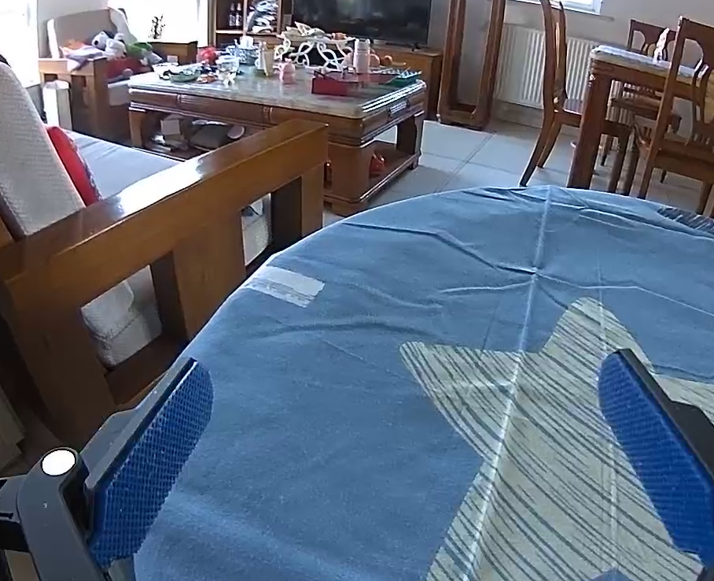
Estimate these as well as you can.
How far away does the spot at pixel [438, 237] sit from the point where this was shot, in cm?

about 36.9 cm

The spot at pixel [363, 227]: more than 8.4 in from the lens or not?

yes

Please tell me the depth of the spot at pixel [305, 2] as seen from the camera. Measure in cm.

about 345.7 cm

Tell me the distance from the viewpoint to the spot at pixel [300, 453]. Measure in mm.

about 213 mm

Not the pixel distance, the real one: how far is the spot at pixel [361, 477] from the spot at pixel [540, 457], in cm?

about 8.2 cm

